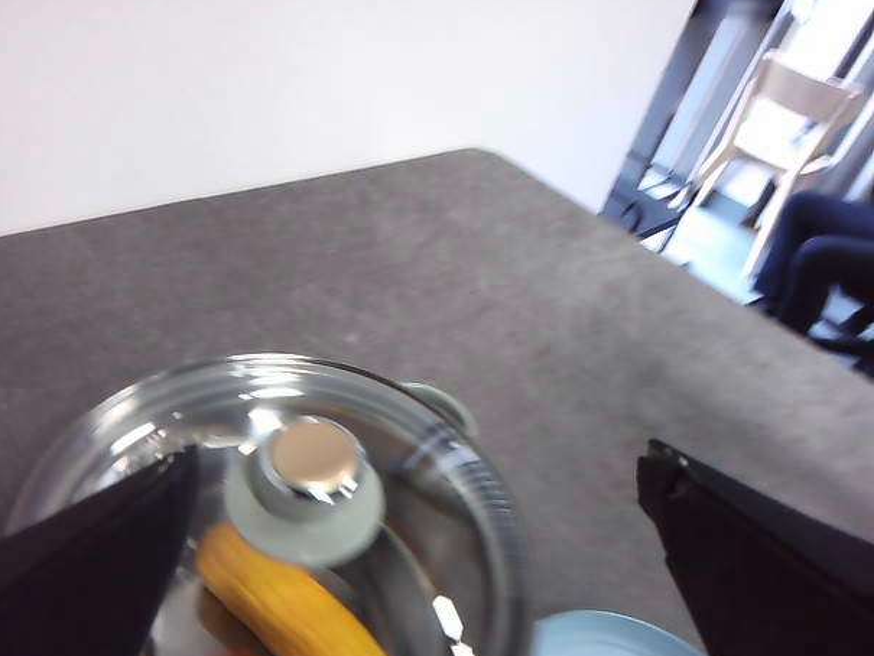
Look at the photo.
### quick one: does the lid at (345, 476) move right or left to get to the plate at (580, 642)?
right

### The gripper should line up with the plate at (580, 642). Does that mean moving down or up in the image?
down

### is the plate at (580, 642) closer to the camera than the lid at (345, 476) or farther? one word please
farther

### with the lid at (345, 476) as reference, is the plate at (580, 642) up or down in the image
down

